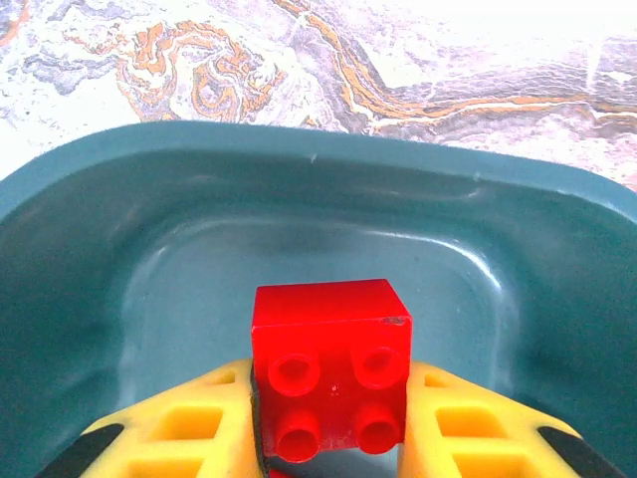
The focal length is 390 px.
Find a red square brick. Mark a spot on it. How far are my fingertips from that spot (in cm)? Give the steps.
Where the fingertips would meet: at (328, 386), depth ≈ 9.3 cm
Red square brick: at (328, 329), depth ≈ 7.6 cm
Forward = object depth - fingertip depth = 7.6 - 9.3 = -1.7 cm
Right of the fingertips ≈ 0.0 cm
Down from the fingertips ≈ -1.8 cm
Distance = sqrt(forward^2 + right^2 + down^2) = sqrt((-1.7)^2 + 0.0^2 + (-1.8)^2) = 2.5 cm
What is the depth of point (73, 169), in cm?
6.8
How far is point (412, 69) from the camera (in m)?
0.139
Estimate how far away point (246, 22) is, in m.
0.134
